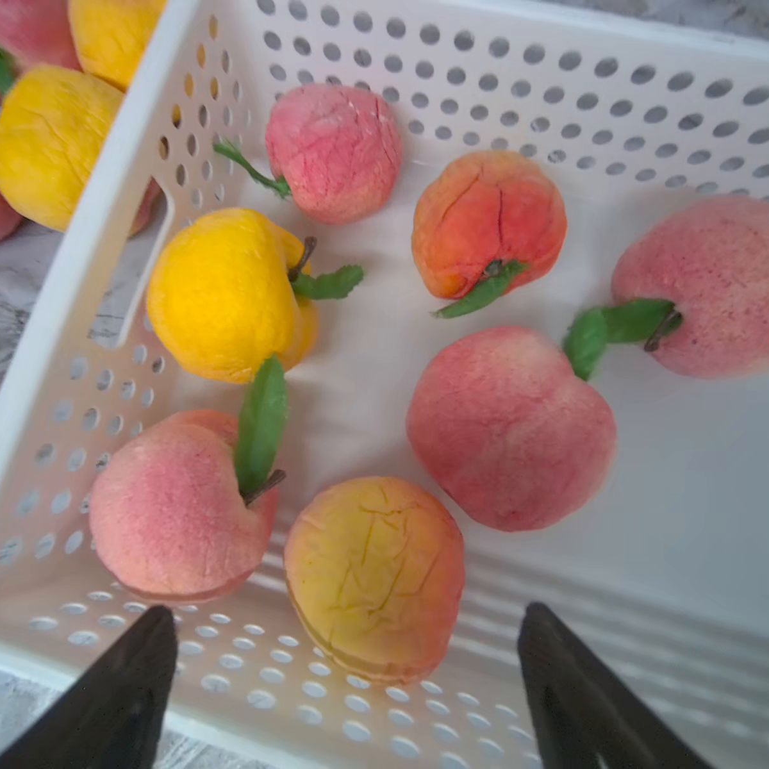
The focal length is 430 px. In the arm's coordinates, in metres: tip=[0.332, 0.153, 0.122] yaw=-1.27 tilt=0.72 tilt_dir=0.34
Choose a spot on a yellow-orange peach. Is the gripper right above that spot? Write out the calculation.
Yellow-orange peach: at (375, 578)
Where the gripper would land: (355, 588)
Error right in the image ≈ 0.007 m
Error up in the image ≈ 0.003 m
Image right, in the arm's axes = (cos(yaw), sin(yaw)) = (cos(-1.27), sin(-1.27)) = (0.296, -0.955)
Image up, in the arm's axes = (-sin(yaw), cos(yaw)) = (0.955, 0.296)
Move = error right · image right + error up · image up = 0.007 · (0.296, -0.955) + 0.003 · (0.955, 0.296) = (0.005, -0.006) m
Target = tip + move = (0.332, 0.153) + (0.005, -0.006) = (0.337, 0.147) m
Length of the move = √(0.005² + (-0.006)²) = 0.008 m
Lined up (within 0.02 m)? 0.008 < 0.02, so yes
